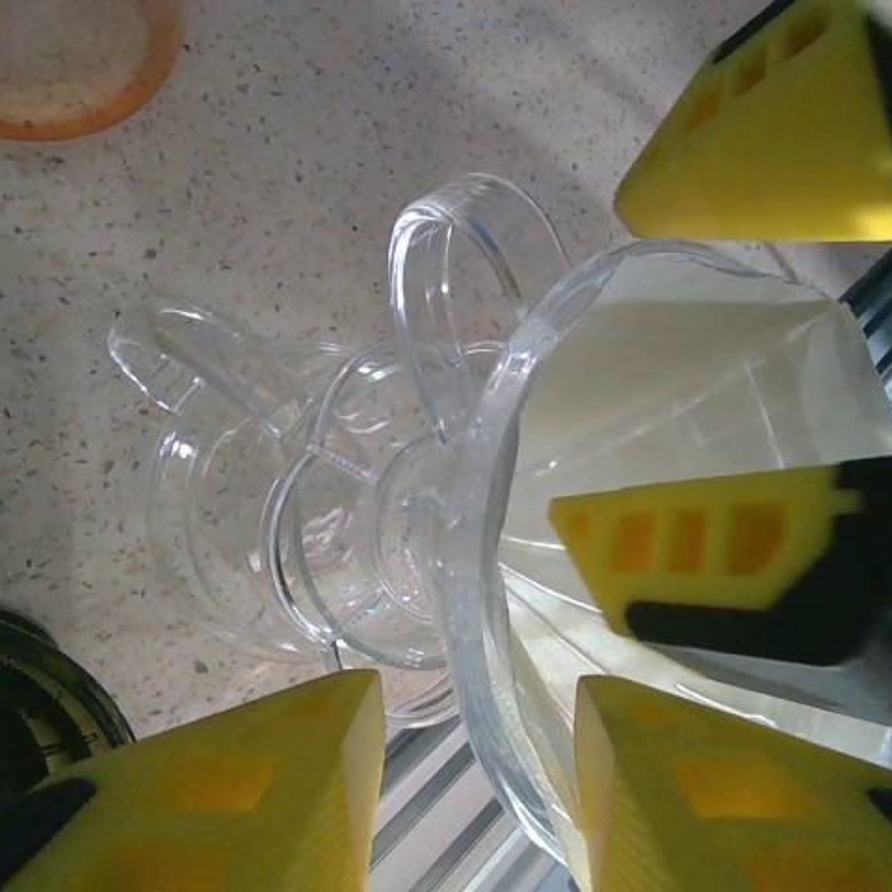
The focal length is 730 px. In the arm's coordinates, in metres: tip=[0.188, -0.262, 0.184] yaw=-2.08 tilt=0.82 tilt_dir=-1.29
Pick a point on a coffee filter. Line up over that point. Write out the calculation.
Coffee filter: pixel (692, 398)
Where the gripper would land: (478, 710)
Error right in the picture ~ 0.061 m
Error up in the picture ~ 0.048 m
Picture right, in the arm's axes = (cos(yaw), sin(yaw)) = (cos(-2.08), sin(-2.08)) = (-0.487, -0.873)
Picture up, in the arm's axes = (-sin(yaw), cos(yaw)) = (0.873, -0.487)
Move = error right * picture right + error up * picture up = 0.061 * (-0.487, -0.873) + 0.048 * (0.873, -0.487) = (0.012, -0.077) m
Goal = tip + move = (0.188, -0.262) + (0.012, -0.077) = (0.200, -0.339) m
Distance to move = sqrt(0.012**2 + (-0.077)**2) = 0.078 m
Lined up to begin with (within 0.02 m)? 0.078 >= 0.02, so no
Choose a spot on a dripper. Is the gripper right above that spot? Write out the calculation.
Dripper: pixel (337, 539)
Where the gripper would land: (478, 710)
Error right in the picture ~ 0.063 m (measured in the arm's xy plane; from this camera angle, the point appears left of the landing spot)
Error up in the picture ~ 0.012 m
Picture right, in the arm's axes = (cos(yaw), sin(yaw)) = (cos(-2.08), sin(-2.08)) = (-0.487, -0.873)
Picture up, in the arm's axes = (-sin(yaw), cos(yaw)) = (0.873, -0.487)
Move = error right * picture right + error up * picture up = 0.063 * (-0.487, -0.873) + 0.012 * (0.873, -0.487) = (-0.020, -0.061) m
Goal = tip + move = (0.188, -0.262) + (-0.020, -0.061) = (0.168, -0.323) m
Distance to move = sqrt((-0.020)**2 + (-0.061)**2) = 0.064 m
Lined up (within 0.02 m)? 0.064 >= 0.02, so no
